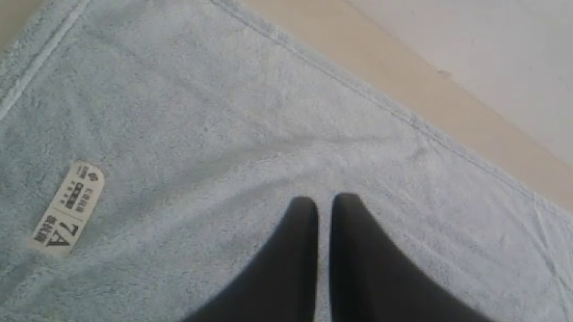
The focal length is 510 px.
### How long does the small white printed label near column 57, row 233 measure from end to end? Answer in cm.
5.8 centimetres.

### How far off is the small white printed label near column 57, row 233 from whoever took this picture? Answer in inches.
10.5 inches.

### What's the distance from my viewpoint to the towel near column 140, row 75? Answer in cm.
37.1 centimetres.

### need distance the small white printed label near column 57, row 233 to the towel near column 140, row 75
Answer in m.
0.137 metres.

